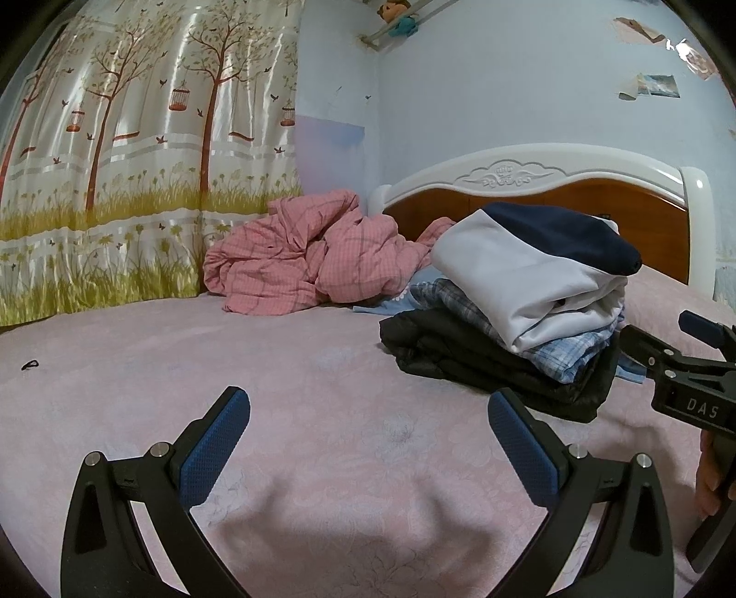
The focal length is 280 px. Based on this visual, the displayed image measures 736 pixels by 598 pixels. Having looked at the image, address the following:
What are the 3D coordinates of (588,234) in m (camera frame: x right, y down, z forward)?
(0.274, -0.089, 0.259)

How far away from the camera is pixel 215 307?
0.78 meters

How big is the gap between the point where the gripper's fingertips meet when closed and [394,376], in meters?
0.27

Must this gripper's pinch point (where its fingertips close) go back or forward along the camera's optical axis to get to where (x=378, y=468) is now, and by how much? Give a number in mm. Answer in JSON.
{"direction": "forward", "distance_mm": 85}

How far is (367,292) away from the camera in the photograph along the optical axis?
72.7 cm

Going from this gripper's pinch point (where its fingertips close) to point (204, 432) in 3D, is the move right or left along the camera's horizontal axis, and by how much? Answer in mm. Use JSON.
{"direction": "left", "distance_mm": 52}

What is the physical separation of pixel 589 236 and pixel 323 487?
1.280ft

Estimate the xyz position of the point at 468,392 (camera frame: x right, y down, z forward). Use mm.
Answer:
(132, 110, 336)

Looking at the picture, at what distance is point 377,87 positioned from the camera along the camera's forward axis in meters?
1.31

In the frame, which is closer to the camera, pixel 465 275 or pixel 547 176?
pixel 465 275

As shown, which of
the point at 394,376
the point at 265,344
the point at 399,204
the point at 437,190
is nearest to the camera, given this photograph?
the point at 394,376

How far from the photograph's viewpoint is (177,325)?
0.59 meters

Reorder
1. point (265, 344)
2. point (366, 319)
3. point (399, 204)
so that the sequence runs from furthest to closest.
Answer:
point (399, 204)
point (366, 319)
point (265, 344)

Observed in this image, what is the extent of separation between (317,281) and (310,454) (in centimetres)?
57.8

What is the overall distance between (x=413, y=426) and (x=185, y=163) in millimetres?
1089

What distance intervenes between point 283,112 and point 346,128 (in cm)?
36.6

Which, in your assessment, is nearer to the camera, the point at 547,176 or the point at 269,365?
the point at 269,365

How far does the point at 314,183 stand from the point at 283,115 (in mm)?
376

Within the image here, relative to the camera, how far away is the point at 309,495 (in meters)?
0.18

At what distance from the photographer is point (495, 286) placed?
29.0 cm

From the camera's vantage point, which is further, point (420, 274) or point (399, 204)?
point (399, 204)

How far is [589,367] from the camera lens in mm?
246

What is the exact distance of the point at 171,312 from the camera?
2.263ft

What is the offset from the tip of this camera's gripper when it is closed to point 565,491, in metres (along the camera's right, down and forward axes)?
(0.054, 0.015, -0.082)

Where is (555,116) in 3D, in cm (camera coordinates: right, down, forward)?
(66.4, -66.4, 64.4)

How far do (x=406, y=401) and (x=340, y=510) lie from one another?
0.18 m

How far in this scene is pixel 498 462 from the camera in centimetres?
20.3
